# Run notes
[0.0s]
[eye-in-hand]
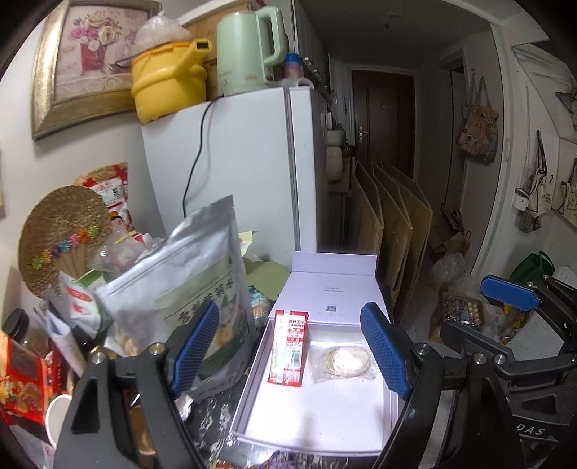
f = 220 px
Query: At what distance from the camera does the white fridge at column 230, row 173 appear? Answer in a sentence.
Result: The depth is 0.513 m.
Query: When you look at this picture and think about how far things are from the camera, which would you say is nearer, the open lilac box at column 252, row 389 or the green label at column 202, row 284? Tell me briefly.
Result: The green label, it seems.
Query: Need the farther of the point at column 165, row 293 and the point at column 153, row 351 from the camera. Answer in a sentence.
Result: The point at column 165, row 293 is farther.
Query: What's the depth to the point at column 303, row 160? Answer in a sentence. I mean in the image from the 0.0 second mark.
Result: Its depth is about 0.457 m.
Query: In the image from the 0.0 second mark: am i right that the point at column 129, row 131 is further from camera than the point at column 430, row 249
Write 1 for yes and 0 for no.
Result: 0
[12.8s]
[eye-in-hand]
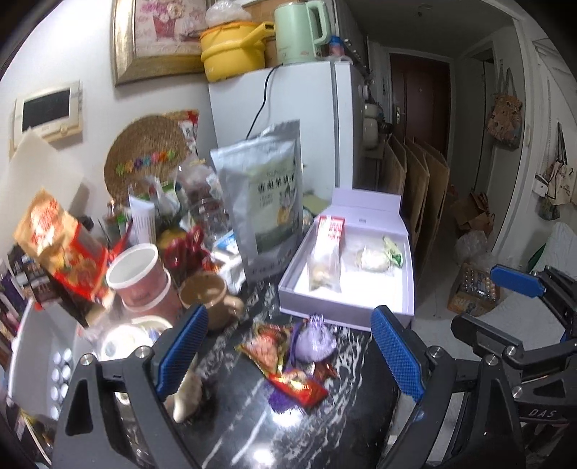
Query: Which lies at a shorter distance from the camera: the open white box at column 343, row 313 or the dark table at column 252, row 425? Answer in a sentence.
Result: The dark table is closer to the camera.
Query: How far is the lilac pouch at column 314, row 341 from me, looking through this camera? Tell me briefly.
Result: Depth: 0.294 m.
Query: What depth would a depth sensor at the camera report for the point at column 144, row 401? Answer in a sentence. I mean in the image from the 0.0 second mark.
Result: It's roughly 0.046 m from the lens.
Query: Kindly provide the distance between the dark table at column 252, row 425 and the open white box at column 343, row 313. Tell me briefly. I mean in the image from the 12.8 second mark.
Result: Roughly 0.219 m in a straight line.
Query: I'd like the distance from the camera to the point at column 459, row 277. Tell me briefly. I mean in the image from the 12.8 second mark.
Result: Looks like 1.056 m.
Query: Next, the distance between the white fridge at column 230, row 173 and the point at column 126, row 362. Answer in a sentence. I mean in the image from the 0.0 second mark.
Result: That's roughly 0.506 m.
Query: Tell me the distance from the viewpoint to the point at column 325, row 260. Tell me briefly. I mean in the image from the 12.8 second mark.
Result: Close to 0.422 m.
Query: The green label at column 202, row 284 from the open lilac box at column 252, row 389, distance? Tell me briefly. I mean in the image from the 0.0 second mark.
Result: About 0.190 m, straight-line.
